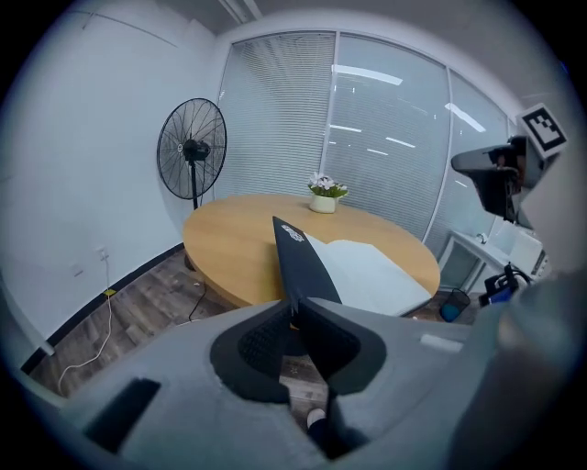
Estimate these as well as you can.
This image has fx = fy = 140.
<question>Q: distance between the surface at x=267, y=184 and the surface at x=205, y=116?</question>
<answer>0.772 m</answer>
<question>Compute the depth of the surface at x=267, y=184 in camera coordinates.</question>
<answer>1.193 m</answer>
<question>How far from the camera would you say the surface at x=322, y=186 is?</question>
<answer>0.611 m</answer>
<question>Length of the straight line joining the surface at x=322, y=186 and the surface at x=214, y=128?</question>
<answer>1.024 m</answer>
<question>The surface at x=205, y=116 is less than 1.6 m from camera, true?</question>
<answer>yes</answer>
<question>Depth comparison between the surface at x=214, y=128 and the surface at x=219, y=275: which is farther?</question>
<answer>the surface at x=214, y=128</answer>
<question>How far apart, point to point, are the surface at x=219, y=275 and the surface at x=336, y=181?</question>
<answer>1.099 m</answer>
